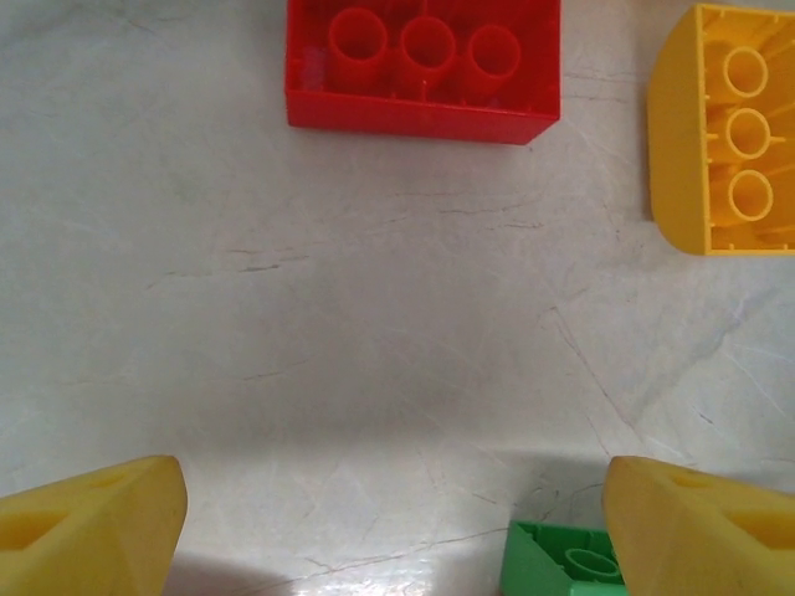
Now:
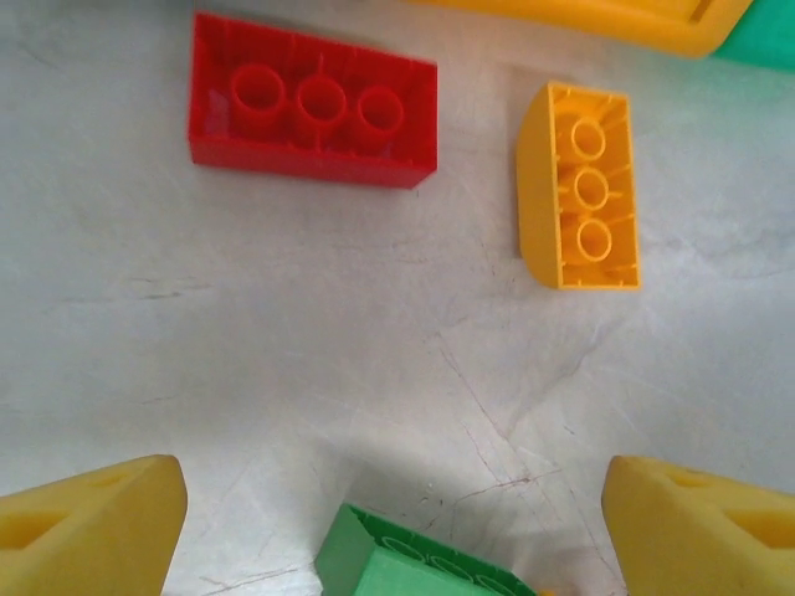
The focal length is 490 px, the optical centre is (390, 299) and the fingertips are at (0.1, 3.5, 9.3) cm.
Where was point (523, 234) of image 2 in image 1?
[655, 192]
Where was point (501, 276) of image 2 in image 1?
[627, 242]
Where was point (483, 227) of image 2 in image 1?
[607, 186]
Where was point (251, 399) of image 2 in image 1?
[353, 377]
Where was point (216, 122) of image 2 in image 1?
[312, 81]
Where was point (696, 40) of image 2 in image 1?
out of view
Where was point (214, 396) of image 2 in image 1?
[315, 373]
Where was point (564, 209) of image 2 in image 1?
[713, 159]
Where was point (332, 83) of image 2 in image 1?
[439, 24]
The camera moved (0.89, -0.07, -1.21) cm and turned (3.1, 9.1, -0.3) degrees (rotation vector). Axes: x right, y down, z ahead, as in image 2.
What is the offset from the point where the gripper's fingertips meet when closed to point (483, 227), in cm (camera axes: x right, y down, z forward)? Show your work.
Same point in image 1: (607, 186)
Lens distortion: small
With the camera's turn undone = (607, 186) rotated by (-3.1, -9.1, 0.3) degrees = (518, 220)
Disparity in x = 518 - 483 = 35 px
Pixels from centre = 518 - 390 = 128 px
Depth = (focal length * move right - pixels from centre * move ahead) / disparity = (490 * 0.89 - 128 * (-1.21)) / 35 = (436.1 - (-154.88)) / 35 = 590.98 / 35 = 16.9 cm
Right of the camera = (x - centre x) * depth / focal length = (483 - 390) * 16.9 / 490 = 3.2 cm
Down from the camera = (y - centre y) * depth / focal length = (227 - 299) * 16.9 / 490 = -2.5 cm
Offset = (right, down, depth) - fingertips = (3.2, -2.5, 16.9) - (0.1, 3.5, 9.3) = (3.1, -6.0, 7.6) cm
Would the fingertips close on that exact spot? no
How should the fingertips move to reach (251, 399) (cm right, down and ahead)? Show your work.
Same point in image 1: (353, 377)
Lens distortion: small
With the camera's turn undone = (353, 377) rotated by (-3.1, -9.1, 0.3) degrees = (272, 406)
Disparity in x = 272 - 251 = 21 px
Pixels from centre = 272 - 390 = -118 px
Depth = (focal length * move right - pixels from centre * move ahead) / disparity = (490 * 0.89 - (-118) * (-1.21)) / 21 = (436.1 - 142.78) / 21 = 293.32 / 21 = 14.0 cm
Right of the camera = (x - centre x) * depth / focal length = (251 - 390) * 14.0 / 490 = -4.0 cm
Down from the camera = (y - centre y) * depth / focal length = (399 - 299) * 14.0 / 490 = 2.9 cm
Offset = (right, down, depth) - fingertips = (-4.0, 2.9, 14.0) - (0.1, 3.5, 9.3) = (-4.1, -0.6, 4.7) cm
Would the fingertips close on that exact spot? no
